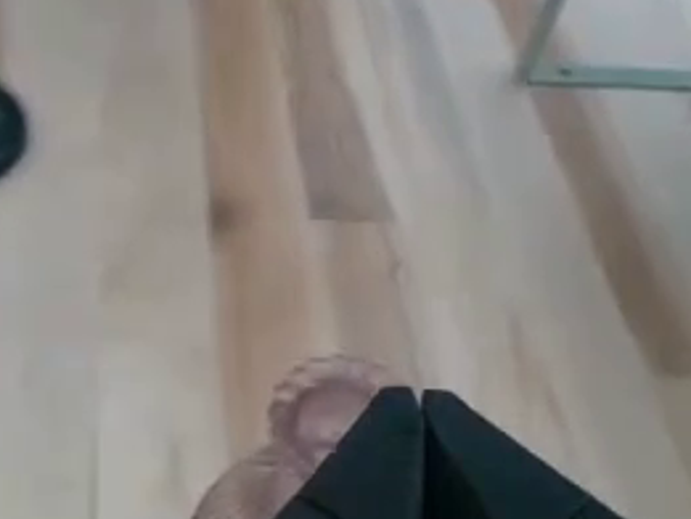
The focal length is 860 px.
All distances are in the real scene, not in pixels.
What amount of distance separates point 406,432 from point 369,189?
30.8cm

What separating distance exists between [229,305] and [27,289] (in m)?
0.08

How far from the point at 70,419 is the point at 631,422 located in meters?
0.21

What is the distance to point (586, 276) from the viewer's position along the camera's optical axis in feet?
1.27

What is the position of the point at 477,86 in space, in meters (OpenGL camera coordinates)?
(0.070, 0.091, -0.457)

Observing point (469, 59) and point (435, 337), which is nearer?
point (435, 337)

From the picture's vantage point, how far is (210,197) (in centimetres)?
37.1

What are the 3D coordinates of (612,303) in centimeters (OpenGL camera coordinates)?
(11.8, -1.9, -37.8)

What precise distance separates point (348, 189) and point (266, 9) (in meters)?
0.13

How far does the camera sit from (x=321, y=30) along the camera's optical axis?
460mm

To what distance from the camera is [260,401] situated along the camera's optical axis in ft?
1.03

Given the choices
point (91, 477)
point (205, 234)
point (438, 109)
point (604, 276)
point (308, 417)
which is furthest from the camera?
point (438, 109)

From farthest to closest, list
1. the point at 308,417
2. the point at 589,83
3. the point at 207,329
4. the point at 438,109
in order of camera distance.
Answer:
the point at 589,83 > the point at 438,109 > the point at 207,329 > the point at 308,417

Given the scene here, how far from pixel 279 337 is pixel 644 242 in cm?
18.7

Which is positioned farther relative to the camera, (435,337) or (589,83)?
(589,83)

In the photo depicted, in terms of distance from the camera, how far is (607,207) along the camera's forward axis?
41.7 cm

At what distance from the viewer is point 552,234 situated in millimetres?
399

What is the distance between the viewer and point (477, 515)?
7.2 centimetres

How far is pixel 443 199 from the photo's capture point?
1.307 ft

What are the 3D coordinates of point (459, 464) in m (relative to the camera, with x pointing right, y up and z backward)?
(0.011, -0.019, -0.080)

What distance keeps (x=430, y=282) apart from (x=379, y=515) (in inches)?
11.69

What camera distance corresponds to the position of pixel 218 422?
304mm

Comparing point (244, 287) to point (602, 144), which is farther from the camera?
point (602, 144)
